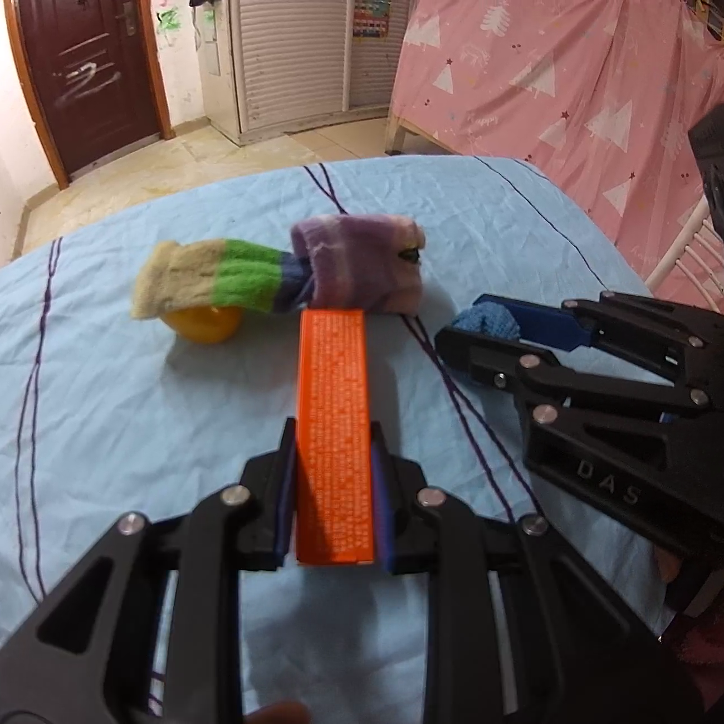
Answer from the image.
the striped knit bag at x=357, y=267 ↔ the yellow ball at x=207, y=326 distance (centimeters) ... 6.5
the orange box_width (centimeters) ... 2.3
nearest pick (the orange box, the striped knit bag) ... orange box
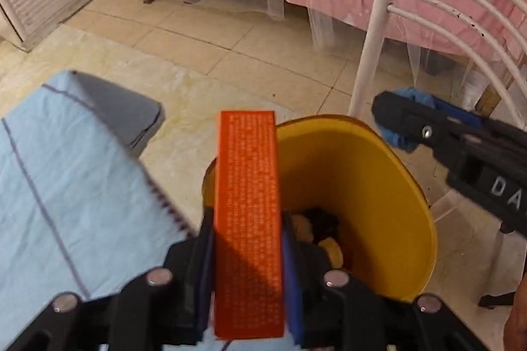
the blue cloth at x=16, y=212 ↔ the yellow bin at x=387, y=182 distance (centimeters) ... 36.1
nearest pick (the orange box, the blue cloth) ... orange box
